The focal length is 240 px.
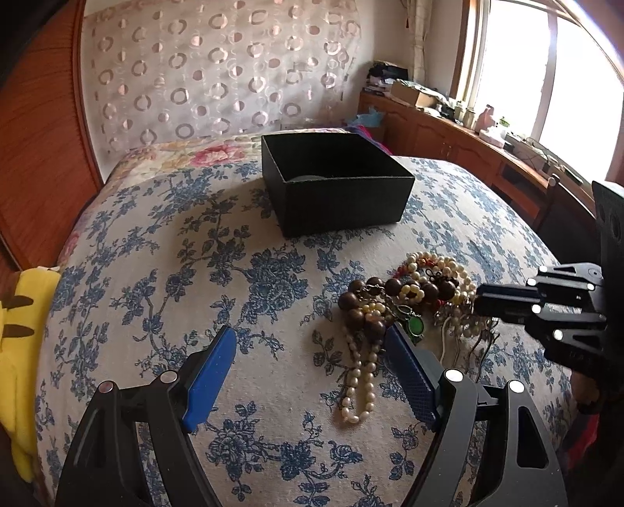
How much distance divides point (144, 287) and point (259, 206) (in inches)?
5.60

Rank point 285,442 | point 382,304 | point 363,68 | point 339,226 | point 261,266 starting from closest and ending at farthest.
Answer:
point 285,442 → point 382,304 → point 261,266 → point 339,226 → point 363,68

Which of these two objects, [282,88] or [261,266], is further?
[282,88]

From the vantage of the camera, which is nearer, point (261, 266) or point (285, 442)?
point (285, 442)

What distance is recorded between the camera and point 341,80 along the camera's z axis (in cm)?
167.3

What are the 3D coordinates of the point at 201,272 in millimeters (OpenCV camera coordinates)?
(-89, 6, 181)

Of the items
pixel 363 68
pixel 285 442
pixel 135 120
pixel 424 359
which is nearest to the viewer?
pixel 424 359

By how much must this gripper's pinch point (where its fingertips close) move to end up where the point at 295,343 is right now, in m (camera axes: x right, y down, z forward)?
(-0.010, 0.015, 0.018)

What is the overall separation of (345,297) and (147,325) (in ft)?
0.476

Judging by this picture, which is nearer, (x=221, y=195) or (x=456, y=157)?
(x=221, y=195)

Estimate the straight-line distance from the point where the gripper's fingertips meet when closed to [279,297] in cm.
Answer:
4.9

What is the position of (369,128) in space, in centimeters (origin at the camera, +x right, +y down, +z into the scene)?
(46.0, -109.0, 164.9)

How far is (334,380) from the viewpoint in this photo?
133 millimetres

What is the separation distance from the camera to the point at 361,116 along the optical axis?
5.201 feet

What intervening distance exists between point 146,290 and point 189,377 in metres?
0.131

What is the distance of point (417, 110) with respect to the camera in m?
1.327

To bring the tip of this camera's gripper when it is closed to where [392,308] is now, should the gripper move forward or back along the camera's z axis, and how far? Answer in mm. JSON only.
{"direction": "forward", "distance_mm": 20}

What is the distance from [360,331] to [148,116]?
2197 mm

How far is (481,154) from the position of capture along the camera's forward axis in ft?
3.315

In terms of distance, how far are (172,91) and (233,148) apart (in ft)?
3.506

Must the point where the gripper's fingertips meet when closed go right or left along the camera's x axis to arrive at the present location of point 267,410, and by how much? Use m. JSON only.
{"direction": "left", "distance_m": 0.025}

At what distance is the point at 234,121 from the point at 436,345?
2.146m

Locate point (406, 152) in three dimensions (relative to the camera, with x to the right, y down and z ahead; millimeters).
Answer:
(723, -860, 1584)

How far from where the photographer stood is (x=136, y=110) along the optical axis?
4.060 feet

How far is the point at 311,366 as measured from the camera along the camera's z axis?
5.47 inches

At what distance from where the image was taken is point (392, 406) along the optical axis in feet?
0.401

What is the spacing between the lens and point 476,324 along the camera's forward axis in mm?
145
